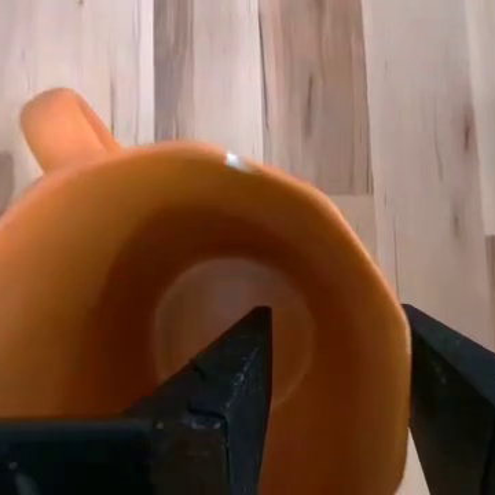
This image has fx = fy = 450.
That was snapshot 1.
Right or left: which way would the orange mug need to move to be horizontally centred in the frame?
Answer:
Right
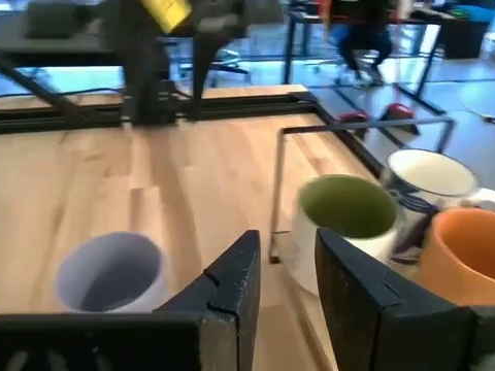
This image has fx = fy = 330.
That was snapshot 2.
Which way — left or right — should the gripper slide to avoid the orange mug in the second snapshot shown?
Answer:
Left
